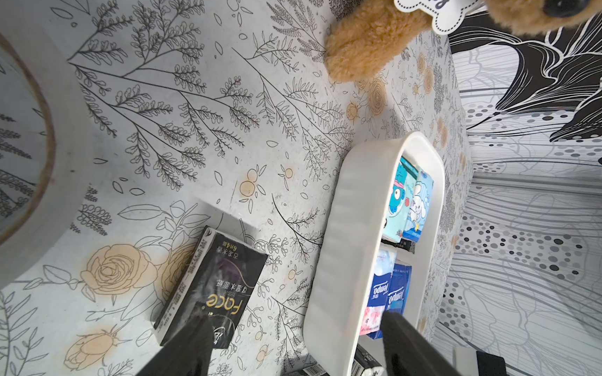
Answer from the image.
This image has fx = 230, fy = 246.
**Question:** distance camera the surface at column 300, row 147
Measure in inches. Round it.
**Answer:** It's about 8 in away.

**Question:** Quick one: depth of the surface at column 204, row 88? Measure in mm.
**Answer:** The depth is 145 mm.

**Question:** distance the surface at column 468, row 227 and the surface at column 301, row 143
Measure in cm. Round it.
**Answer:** Best guess: 82 cm.

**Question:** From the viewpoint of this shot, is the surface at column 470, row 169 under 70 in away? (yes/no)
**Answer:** Yes.

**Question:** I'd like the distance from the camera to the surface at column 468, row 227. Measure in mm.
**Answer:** It's about 803 mm away.

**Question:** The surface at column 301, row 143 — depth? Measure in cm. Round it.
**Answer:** The camera is 21 cm from the surface at column 301, row 143.

